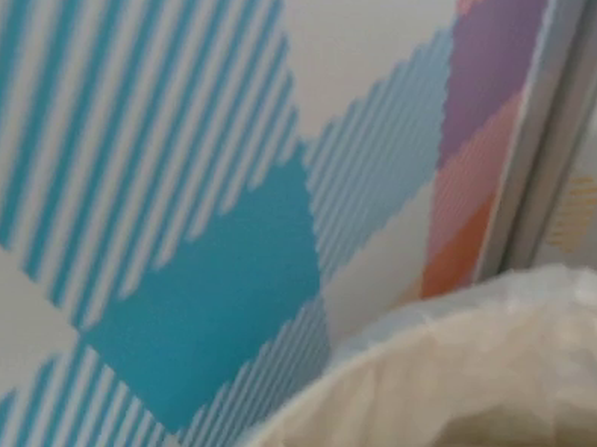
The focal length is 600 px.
Which one is closer to the lens, the spot at 402,290 or the spot at 67,114, in this image? Answer: the spot at 67,114
What's the distance from my viewpoint to the spot at 184,112? Answer: 14.7 centimetres
Give me the range from the camera to the spot at 261,99. Answer: 16.7 centimetres
What's the 3D distance the spot at 406,143 to the spot at 308,382? Answer: 13.9 centimetres
Where along the depth axis is the spot at 518,161, counting from the camera? Answer: 38.5 centimetres
Compare the depth of the spot at 308,382 and the spot at 406,143. Which is farther? Answer: the spot at 308,382
Estimate the true distance between the spot at 402,290 and the spot at 261,99. Answer: 21.3 centimetres
